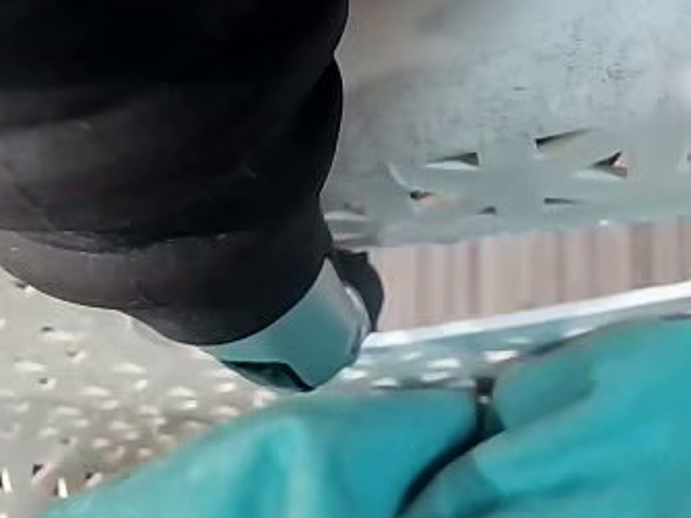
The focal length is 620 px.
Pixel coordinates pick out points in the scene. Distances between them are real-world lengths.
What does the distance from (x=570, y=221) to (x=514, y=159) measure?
2.1 cm

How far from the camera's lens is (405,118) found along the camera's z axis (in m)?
0.080

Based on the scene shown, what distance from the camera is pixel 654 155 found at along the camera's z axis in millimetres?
81

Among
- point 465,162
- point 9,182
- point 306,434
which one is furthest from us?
point 306,434

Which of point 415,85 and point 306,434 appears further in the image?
point 306,434

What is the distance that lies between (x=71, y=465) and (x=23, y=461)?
16mm

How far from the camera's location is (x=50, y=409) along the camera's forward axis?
20.7 cm

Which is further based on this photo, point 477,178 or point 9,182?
point 477,178

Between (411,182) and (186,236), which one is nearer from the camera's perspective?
(186,236)

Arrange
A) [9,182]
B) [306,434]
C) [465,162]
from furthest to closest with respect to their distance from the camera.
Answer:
1. [306,434]
2. [465,162]
3. [9,182]

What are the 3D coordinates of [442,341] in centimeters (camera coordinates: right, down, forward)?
(2.3, 1.9, 14.5)

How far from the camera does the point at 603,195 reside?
0.294 ft

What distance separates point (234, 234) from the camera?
0.228ft

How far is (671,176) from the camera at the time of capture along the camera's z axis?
0.280 feet

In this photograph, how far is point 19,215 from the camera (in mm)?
65

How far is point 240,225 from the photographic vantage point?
6.9 cm

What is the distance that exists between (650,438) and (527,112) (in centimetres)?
8.4

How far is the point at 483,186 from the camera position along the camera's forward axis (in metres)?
0.090

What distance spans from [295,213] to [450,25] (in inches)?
1.20

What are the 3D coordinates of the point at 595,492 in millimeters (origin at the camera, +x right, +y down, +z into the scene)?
(52, 49, 127)

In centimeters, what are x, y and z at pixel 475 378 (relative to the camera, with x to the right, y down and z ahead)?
(3.4, 3.2, 16.2)

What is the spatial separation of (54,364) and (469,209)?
125mm

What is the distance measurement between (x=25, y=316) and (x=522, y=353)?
4.42 inches
